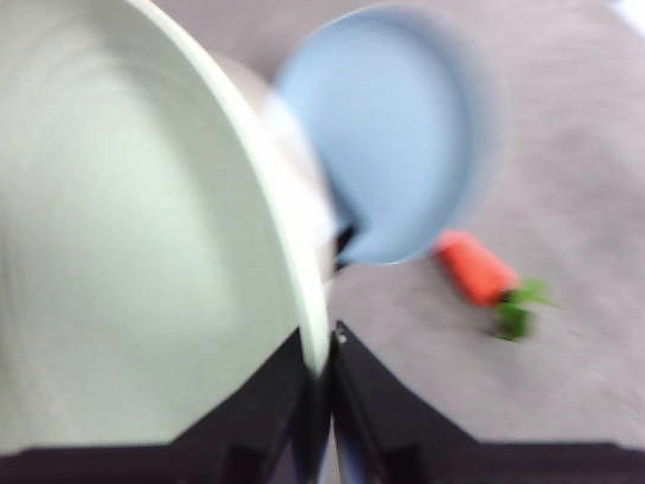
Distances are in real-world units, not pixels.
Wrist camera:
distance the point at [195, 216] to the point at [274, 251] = 34 millimetres
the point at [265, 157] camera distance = 109 millimetres
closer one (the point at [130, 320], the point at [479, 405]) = the point at [130, 320]
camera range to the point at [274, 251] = 148 millimetres
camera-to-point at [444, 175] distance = 421 millimetres
